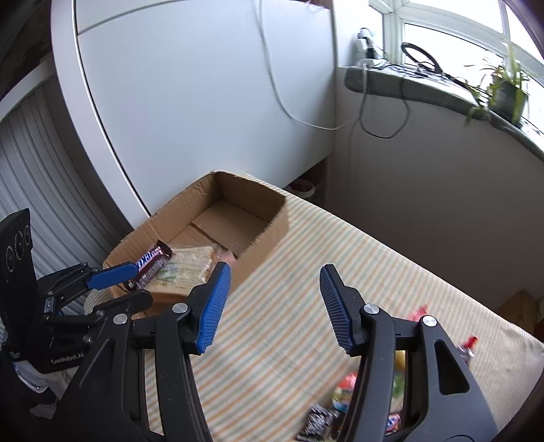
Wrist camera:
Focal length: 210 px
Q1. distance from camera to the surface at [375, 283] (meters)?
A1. about 0.239 m

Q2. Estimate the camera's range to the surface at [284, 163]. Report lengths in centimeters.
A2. about 56.0 cm

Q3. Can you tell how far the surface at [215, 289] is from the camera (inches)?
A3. about 3.6 in

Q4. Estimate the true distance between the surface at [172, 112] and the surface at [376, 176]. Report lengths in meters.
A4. about 0.610 m

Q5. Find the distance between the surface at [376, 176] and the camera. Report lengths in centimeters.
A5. about 62.2 cm

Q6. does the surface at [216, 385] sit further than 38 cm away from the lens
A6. no

